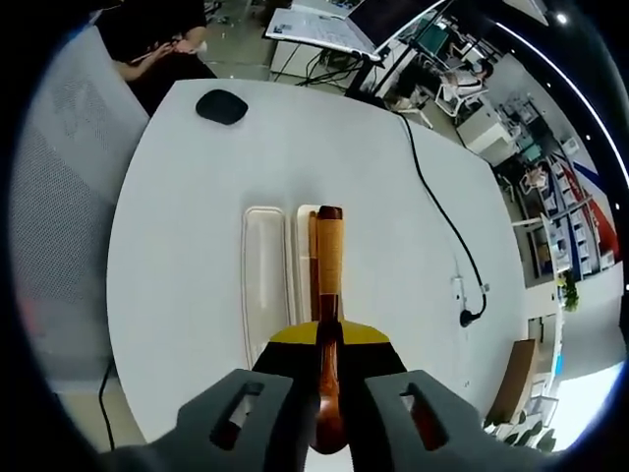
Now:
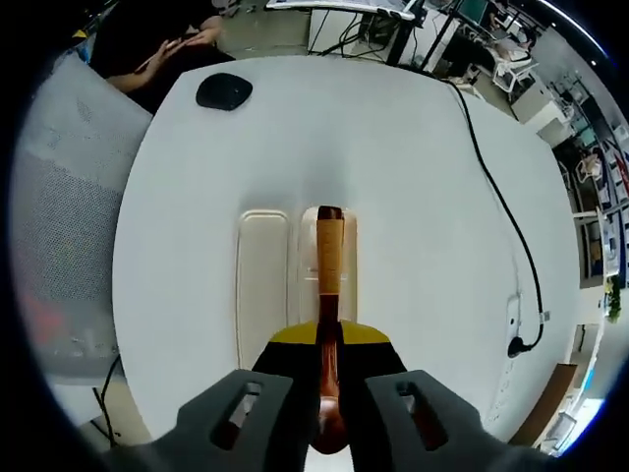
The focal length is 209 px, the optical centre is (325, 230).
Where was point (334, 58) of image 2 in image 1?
[308, 88]
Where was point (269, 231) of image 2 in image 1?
[269, 224]
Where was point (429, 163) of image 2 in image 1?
[381, 179]
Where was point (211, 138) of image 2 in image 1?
[213, 146]
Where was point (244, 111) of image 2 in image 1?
[240, 126]
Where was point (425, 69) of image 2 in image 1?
[376, 95]
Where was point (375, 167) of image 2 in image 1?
[343, 181]
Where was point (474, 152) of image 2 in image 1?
[415, 171]
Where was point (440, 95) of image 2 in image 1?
[392, 125]
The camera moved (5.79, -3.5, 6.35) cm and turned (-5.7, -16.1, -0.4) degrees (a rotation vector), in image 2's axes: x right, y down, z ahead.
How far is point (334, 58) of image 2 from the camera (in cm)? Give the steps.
Same point in image 1: (308, 88)
Lens distortion: too large to triangulate
Depth by eye ≈ 29.3 cm
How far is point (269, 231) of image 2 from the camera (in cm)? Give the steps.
Same point in image 1: (269, 224)
Lens distortion: small
With the camera's turn undone = (269, 224) rotated by (5.7, 16.1, 0.4) degrees = (329, 203)
Shift in x = 329 − 269 = 60 px
Pixels from centre = 329 − 325 = 4 px
Depth = (focal length × move right − pixels from centre × move ahead) ÷ shift = (209 × 5.79 − 4 × 6.35) ÷ 60 = (1210.11 − 25.4) ÷ 60 = 1184.71 ÷ 60 = 19.7 cm
